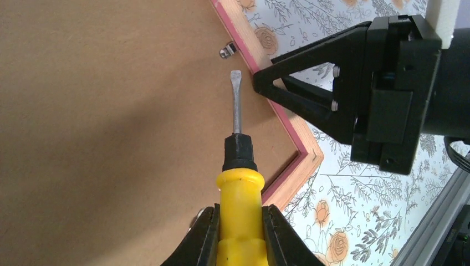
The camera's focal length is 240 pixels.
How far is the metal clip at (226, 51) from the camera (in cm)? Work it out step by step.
Real size ~ 1.4 cm
Edge pixels: (220, 56), (235, 45)
Size in pixels = sqrt((235 - 220)**2 + (56 - 45)**2) = 19 px
Distance from the camera = focal length * real size / size in pixels = 240 * 1.4 / 19 = 17.7 cm
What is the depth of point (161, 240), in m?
0.137
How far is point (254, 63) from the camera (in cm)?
18.1
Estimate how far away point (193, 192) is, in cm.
15.1
